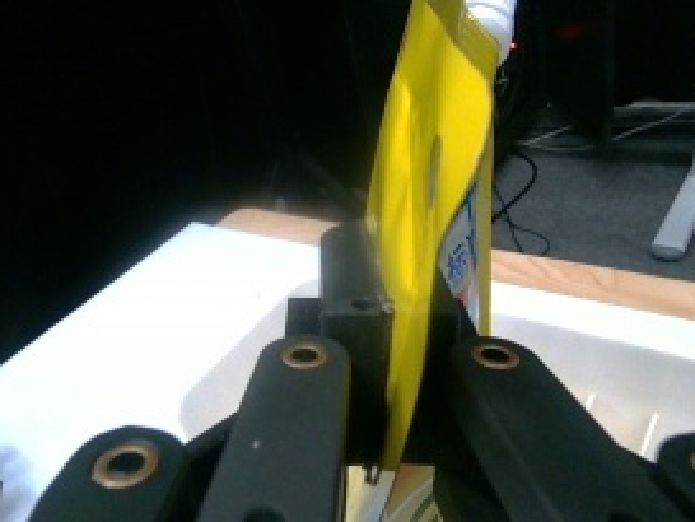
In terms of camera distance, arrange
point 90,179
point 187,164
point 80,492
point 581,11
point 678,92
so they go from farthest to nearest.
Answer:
point 678,92 > point 581,11 > point 187,164 > point 90,179 > point 80,492

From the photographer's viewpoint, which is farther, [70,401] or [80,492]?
[70,401]

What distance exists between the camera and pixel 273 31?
1.342 meters

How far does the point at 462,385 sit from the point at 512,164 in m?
1.953

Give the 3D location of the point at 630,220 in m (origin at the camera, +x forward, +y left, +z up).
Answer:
(1.533, -0.758, 0.111)

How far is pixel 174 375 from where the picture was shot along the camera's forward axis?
431 millimetres

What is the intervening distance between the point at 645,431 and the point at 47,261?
107.3 centimetres

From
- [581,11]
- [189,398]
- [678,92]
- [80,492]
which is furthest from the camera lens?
[678,92]

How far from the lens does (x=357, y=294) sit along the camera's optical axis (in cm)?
8.6

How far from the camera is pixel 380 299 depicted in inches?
3.34

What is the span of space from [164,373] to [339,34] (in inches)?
46.21

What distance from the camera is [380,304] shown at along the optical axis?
8.3cm

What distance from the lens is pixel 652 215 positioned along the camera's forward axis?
152.4 cm

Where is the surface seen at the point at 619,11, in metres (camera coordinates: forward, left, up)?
(1.711, -0.827, 0.762)

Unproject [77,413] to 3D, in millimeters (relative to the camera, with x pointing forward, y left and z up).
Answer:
(418, 210, -119)

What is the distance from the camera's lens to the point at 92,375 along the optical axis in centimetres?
44.9

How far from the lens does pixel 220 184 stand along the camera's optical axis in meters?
1.403

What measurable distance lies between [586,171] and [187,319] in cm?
160.5

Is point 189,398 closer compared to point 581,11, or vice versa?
point 189,398

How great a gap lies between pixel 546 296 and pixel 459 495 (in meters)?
0.372

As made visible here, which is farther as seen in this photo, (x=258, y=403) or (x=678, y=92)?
(x=678, y=92)

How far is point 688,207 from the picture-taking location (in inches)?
57.45

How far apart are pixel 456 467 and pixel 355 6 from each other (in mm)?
1489
